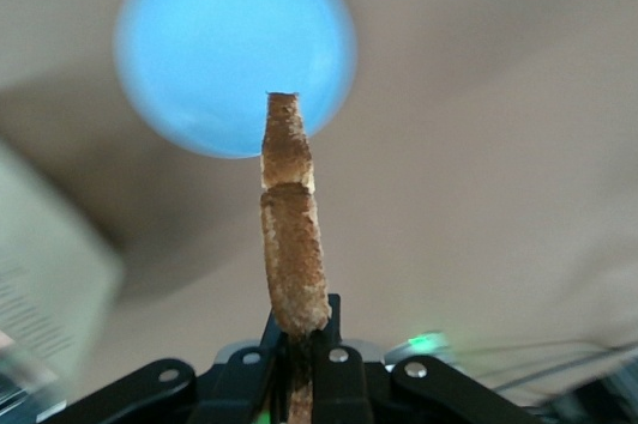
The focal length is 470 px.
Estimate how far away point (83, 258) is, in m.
0.45
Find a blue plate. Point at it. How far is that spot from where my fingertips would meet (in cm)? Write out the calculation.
Where the fingertips would meet: at (307, 320), depth: about 16.4 cm
Blue plate: at (228, 23), depth: about 42.6 cm
Forward = object depth - fingertip depth = 42.6 - 16.4 = 26.2 cm
Right of the fingertips: about -8.9 cm
Down from the fingertips: about -17.4 cm
Straight-line distance = sqrt(forward^2 + right^2 + down^2) = sqrt(26.2^2 + (-8.9)^2 + (-17.4)^2) = 32.7 cm
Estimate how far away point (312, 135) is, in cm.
49.4
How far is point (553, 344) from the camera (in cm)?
69.0
